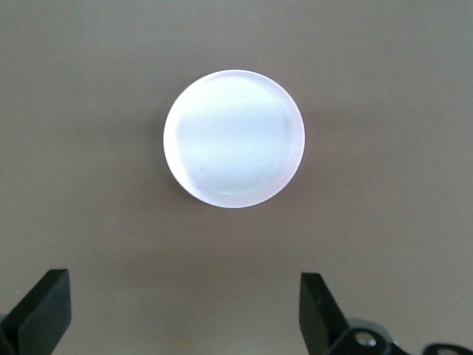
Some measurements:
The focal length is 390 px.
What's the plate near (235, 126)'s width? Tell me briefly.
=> Roughly 18.6 cm.
